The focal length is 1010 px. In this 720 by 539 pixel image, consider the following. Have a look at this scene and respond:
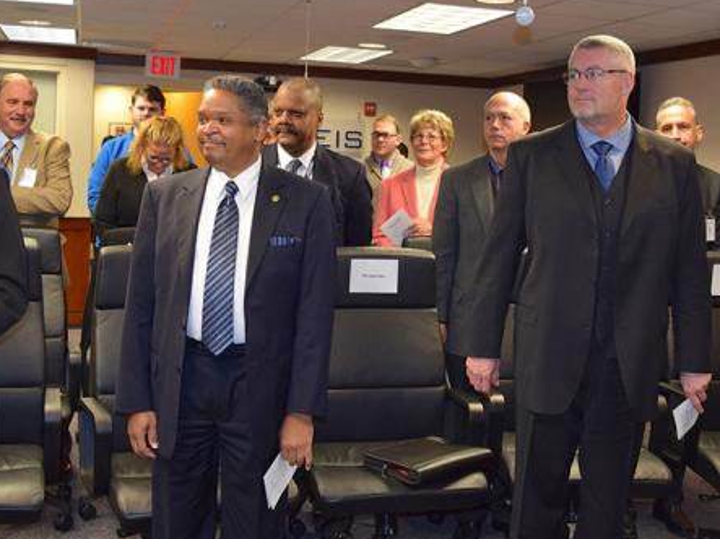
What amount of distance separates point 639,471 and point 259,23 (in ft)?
21.3

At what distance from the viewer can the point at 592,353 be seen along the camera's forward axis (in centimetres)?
268

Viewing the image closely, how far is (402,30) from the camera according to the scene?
8.81 metres

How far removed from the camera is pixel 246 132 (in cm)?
252

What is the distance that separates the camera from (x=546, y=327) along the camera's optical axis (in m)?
2.66

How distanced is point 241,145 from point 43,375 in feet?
4.35

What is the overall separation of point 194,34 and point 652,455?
741 centimetres

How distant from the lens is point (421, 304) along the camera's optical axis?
3.61 meters

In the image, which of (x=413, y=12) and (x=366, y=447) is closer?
(x=366, y=447)

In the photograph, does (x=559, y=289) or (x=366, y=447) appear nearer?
(x=559, y=289)

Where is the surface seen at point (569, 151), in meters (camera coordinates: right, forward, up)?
(0.56, 2.73, 0.32)

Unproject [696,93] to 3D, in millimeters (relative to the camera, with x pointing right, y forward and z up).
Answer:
(3043, 9191, 1595)

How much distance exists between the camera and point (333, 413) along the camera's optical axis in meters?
3.44

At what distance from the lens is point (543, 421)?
2.74m

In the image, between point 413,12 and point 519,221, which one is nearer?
point 519,221

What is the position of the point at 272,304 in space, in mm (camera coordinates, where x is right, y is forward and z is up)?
(-218, 2518, -87)

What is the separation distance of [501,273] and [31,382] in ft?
5.34

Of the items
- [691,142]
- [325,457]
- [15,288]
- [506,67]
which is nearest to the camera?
[15,288]

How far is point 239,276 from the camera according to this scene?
8.22 ft

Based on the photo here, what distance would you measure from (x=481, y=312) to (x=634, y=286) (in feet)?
1.36

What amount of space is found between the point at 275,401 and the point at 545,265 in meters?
0.79

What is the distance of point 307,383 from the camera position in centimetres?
255

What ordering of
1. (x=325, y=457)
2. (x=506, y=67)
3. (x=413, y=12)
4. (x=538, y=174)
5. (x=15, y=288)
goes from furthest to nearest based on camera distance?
(x=506, y=67)
(x=413, y=12)
(x=325, y=457)
(x=538, y=174)
(x=15, y=288)
